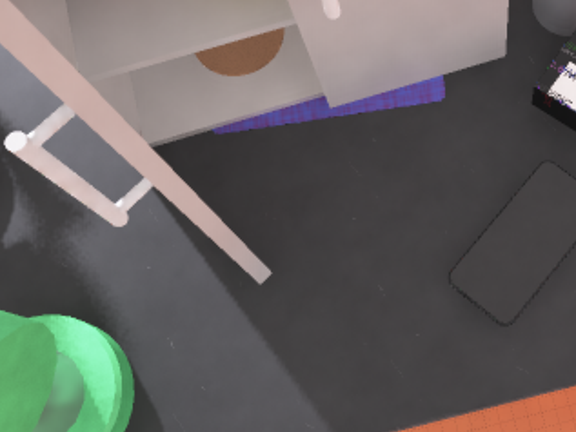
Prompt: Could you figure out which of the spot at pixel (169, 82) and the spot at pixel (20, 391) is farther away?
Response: The spot at pixel (169, 82)

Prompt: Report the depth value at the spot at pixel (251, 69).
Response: About 33.7 in

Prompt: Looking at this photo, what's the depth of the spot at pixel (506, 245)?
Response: About 30.1 in

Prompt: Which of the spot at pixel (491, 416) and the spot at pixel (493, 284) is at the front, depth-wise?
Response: The spot at pixel (493, 284)

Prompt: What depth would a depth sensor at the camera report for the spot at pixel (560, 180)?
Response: About 30.3 in

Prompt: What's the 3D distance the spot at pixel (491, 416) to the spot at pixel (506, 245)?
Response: About 32.3 in

